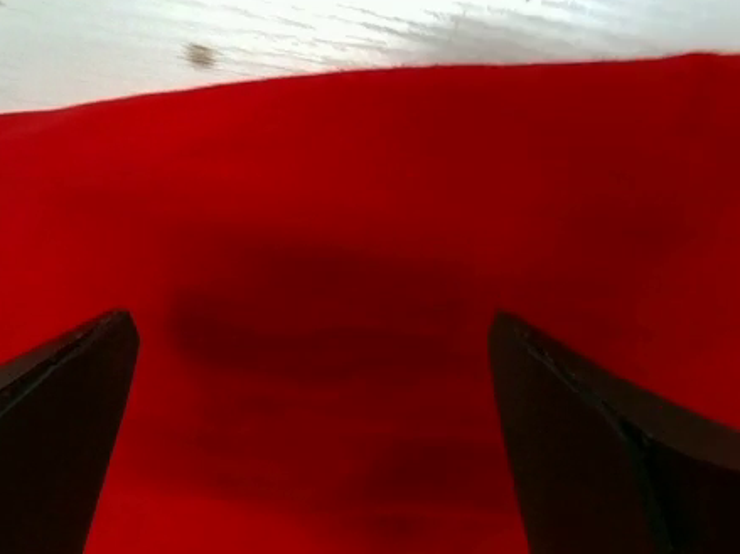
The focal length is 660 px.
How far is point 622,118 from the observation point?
0.142 meters

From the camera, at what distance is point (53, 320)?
17.7 cm

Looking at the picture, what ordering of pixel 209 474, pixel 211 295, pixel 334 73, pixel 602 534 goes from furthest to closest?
1. pixel 209 474
2. pixel 211 295
3. pixel 334 73
4. pixel 602 534

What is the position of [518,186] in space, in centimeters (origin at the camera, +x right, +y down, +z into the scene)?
(3.3, -2.0, 14.9)

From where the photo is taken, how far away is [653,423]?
0.285 ft

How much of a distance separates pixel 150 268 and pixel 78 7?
2.55 inches

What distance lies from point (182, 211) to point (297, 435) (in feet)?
0.221

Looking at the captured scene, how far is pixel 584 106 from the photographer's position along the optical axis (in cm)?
14.2

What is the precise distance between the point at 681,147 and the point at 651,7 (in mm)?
30

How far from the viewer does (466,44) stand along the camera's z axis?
0.464ft

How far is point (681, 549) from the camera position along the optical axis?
2.77 inches

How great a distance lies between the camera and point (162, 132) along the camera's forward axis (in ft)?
0.503

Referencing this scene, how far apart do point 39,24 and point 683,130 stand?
5.82 inches

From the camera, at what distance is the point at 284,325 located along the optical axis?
168mm

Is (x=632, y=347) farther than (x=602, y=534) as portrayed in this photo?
Yes

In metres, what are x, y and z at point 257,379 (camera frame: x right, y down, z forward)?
(-0.030, 0.027, 0.175)

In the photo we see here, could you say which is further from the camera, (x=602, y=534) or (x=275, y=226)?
(x=275, y=226)

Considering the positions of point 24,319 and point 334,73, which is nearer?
point 334,73

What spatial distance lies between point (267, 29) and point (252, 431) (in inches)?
4.12

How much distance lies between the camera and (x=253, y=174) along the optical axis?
15.3cm

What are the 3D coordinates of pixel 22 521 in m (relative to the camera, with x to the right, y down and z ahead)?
(-0.051, 0.036, 0.096)

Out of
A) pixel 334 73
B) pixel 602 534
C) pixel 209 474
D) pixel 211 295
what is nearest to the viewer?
pixel 602 534
